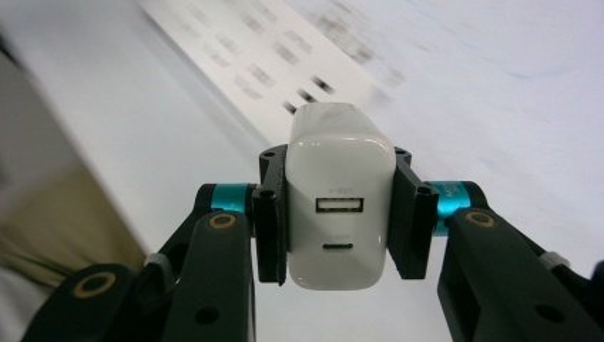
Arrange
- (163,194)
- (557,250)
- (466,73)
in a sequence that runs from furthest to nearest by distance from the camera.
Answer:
(163,194), (466,73), (557,250)

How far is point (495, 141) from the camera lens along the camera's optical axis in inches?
8.71

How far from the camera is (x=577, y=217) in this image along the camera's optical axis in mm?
201

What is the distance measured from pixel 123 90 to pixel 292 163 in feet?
0.873

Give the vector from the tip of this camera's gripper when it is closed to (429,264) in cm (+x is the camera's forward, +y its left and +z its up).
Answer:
(9.7, -7.8, -5.7)

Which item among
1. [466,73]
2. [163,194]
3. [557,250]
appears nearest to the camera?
[557,250]

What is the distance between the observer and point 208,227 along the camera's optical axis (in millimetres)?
71

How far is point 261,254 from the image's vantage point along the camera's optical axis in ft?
0.279

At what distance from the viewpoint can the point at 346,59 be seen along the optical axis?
0.225 meters

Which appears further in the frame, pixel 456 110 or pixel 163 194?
pixel 163 194

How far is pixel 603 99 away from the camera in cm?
21.5

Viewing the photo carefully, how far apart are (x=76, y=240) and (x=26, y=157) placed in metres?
1.025

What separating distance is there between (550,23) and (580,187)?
12.6 cm

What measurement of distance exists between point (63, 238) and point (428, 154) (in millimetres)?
458

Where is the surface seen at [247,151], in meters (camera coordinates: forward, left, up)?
(0.254, 0.044, 0.015)

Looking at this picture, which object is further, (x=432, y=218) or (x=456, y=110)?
(x=456, y=110)

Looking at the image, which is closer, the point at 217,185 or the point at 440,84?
the point at 217,185

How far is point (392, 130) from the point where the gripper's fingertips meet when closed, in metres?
0.143

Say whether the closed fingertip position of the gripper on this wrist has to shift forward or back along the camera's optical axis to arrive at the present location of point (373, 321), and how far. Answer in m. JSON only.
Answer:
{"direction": "forward", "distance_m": 0.095}

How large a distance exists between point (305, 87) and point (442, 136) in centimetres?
10.7

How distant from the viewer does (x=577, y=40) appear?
22.7cm

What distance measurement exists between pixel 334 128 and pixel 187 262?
0.054 meters

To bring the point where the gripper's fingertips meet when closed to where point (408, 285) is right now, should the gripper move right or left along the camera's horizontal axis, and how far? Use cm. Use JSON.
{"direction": "right", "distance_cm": 6.3}

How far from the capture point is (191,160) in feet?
0.854

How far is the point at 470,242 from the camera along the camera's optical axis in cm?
6.5

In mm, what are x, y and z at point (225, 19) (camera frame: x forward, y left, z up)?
(252, 62, 124)

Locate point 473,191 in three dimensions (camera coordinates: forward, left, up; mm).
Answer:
(88, -49, -6)
